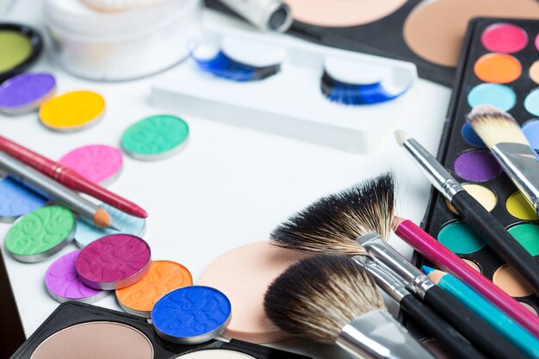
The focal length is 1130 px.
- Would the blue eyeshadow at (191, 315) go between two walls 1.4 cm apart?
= no
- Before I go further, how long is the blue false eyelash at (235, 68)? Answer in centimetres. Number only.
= 3.7
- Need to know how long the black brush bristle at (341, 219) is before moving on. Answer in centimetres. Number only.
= 4.3
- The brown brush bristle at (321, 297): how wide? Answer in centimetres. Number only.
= 3.5
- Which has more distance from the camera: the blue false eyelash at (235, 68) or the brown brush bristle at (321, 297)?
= blue false eyelash
